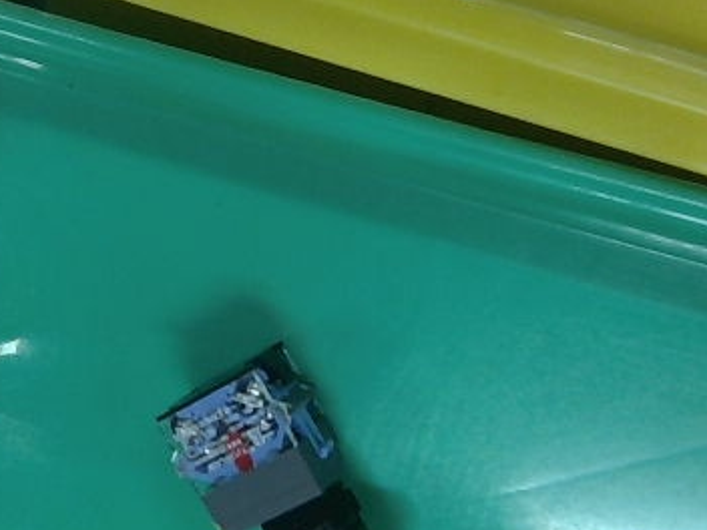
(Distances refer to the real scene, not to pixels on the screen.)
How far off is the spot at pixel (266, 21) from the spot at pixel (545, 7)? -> Roughly 7.1 cm.
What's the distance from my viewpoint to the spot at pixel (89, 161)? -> Around 26.6 cm.
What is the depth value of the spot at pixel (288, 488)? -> 24.7 cm, roughly.
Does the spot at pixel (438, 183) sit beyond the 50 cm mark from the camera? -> no
